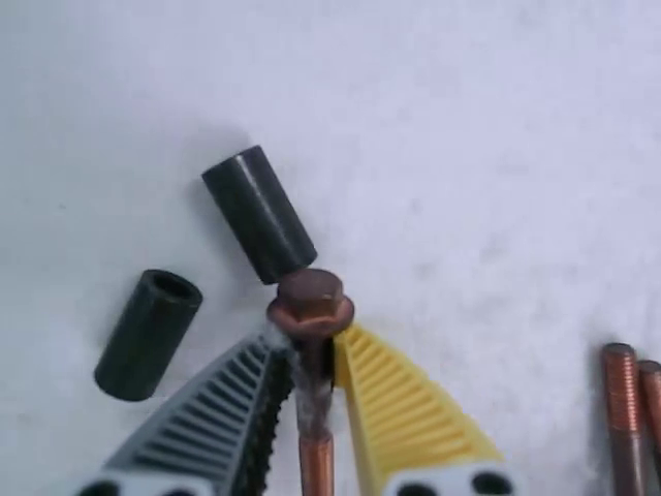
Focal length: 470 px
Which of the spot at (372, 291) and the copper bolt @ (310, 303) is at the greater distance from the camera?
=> The spot at (372, 291)
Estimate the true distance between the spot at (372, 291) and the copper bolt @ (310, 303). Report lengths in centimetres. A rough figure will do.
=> 4 cm
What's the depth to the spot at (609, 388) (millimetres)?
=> 151 mm
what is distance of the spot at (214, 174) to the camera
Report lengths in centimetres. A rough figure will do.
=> 12 cm
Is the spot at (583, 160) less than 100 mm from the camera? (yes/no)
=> No
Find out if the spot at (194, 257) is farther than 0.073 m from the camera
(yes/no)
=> Yes
